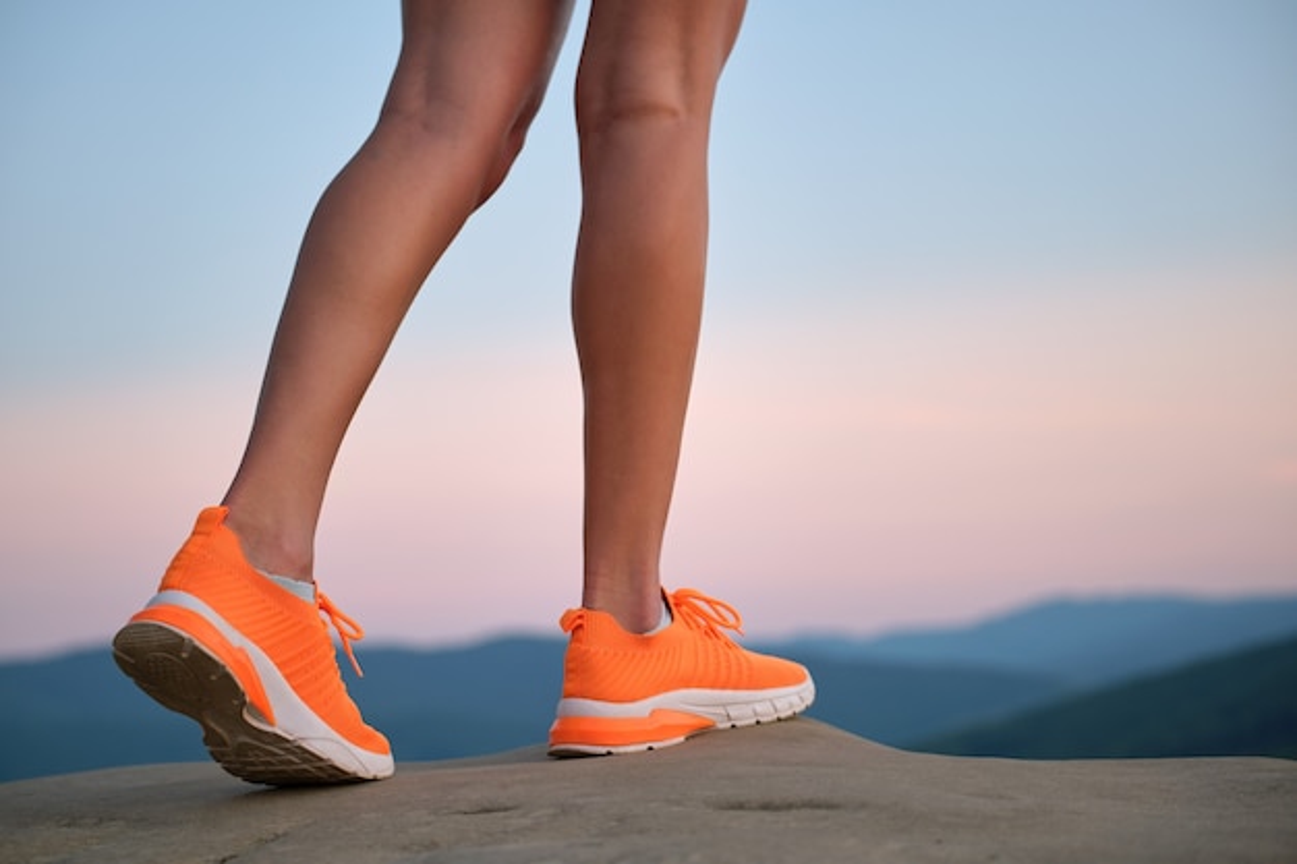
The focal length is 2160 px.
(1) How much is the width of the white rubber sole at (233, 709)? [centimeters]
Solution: ~7.7 centimeters
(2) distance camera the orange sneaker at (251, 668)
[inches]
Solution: ~59.8 inches
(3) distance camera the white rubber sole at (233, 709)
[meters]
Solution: ~1.517 meters
